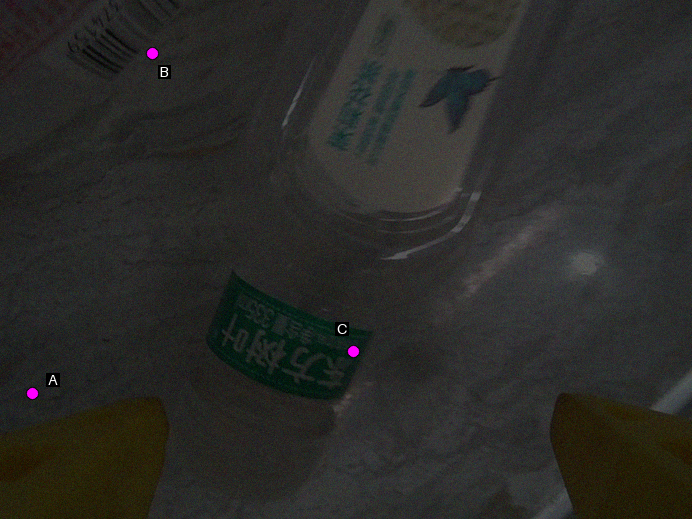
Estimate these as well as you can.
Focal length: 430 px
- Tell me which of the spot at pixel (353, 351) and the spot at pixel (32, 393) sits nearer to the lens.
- the spot at pixel (353, 351)
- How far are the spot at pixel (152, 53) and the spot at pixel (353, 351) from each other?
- 10.8 cm
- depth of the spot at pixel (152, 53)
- 12.8 cm
